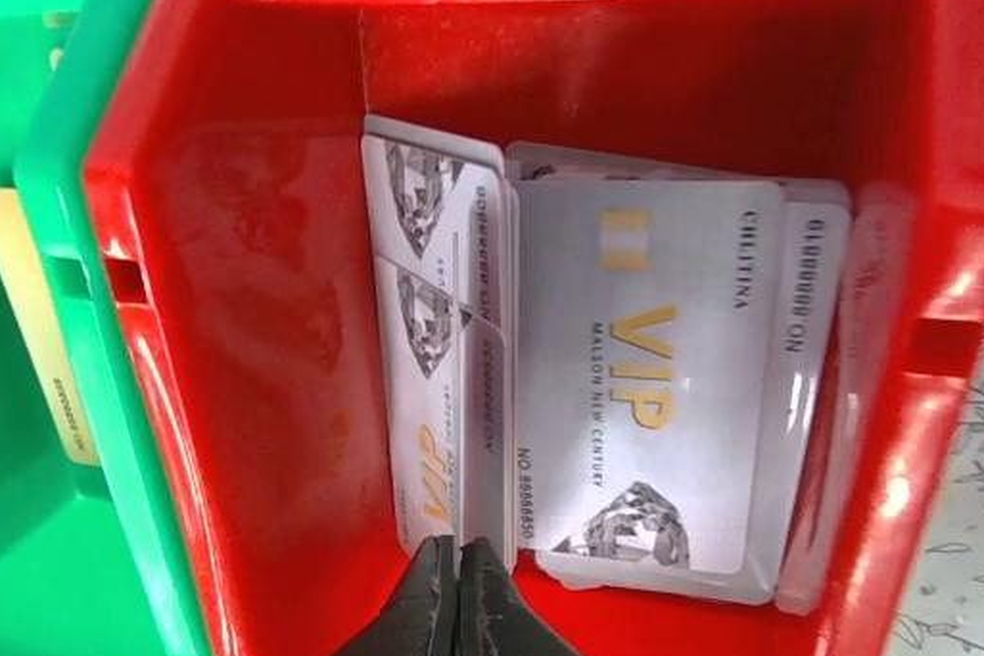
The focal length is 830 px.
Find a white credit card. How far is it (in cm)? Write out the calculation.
Location: (645, 252)
Endpoints: (518, 374), (761, 377)
Size in the image = √((761 - 518)² + (377 - 374)²) = 243 px
Real size ≈ 4.8 cm
Depth = focal length × real size / size in the image = 830 × 4.8 / 243 = 16.4 cm
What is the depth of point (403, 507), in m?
0.216
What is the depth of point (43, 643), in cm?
22.1
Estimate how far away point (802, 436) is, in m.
0.161
